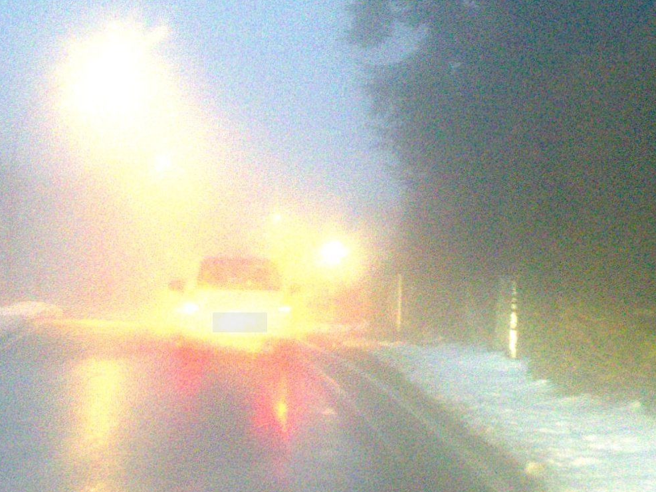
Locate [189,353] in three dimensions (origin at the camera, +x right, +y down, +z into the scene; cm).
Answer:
(-182, 140, 2992)

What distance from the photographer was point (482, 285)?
34422 millimetres

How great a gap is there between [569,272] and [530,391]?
8.23ft

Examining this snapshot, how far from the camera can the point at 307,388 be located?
98.5 feet

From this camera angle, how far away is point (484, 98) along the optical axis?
103 feet

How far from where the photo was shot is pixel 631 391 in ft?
64.7

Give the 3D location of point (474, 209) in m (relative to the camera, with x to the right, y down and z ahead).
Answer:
(2.12, -0.53, 32.87)

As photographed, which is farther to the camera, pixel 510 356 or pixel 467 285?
pixel 467 285

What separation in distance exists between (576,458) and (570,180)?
4.48 metres

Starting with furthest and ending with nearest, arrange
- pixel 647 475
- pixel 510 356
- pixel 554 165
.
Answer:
pixel 510 356 → pixel 554 165 → pixel 647 475

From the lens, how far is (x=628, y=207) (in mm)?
17905

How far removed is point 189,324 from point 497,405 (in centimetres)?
1032

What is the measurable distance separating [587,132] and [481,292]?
14789mm

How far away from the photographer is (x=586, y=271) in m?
19.8

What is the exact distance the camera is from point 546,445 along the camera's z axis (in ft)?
56.6

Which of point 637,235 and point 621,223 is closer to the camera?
point 637,235

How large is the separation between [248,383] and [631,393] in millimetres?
10592

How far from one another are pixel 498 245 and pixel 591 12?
19.7 ft

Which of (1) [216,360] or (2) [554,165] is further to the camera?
(1) [216,360]

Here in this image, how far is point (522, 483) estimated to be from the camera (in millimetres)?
14835

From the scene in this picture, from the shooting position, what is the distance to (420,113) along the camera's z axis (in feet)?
142

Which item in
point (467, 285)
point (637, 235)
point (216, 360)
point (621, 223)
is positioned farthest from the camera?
point (467, 285)

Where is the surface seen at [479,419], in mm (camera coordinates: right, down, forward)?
(1346, 1534, 20188)
